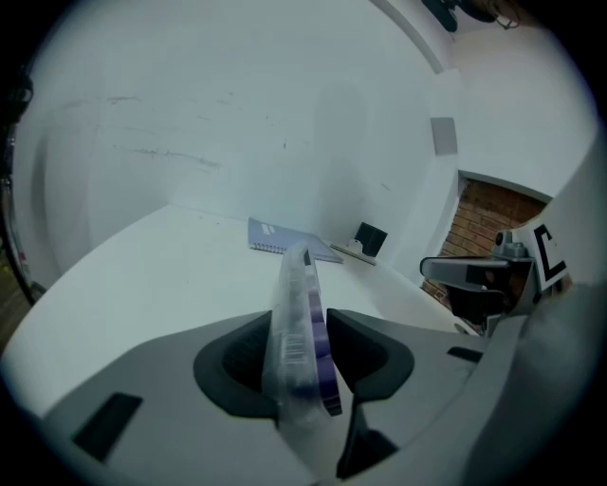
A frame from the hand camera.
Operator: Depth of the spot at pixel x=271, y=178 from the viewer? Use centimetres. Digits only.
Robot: 41.7
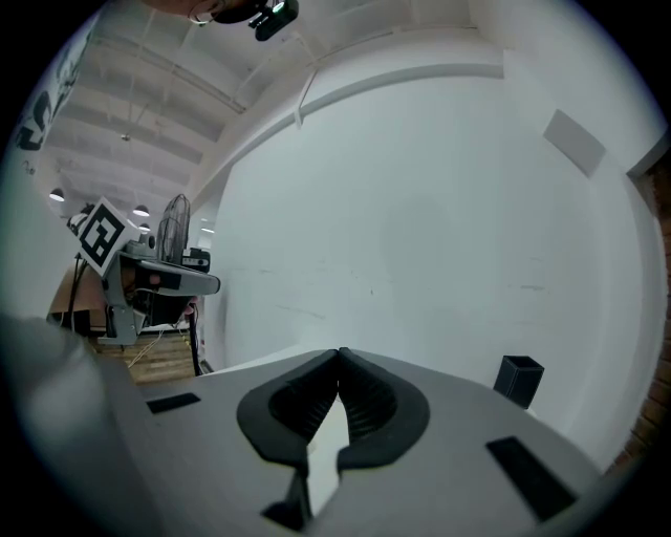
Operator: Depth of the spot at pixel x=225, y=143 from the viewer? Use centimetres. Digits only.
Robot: 174.0
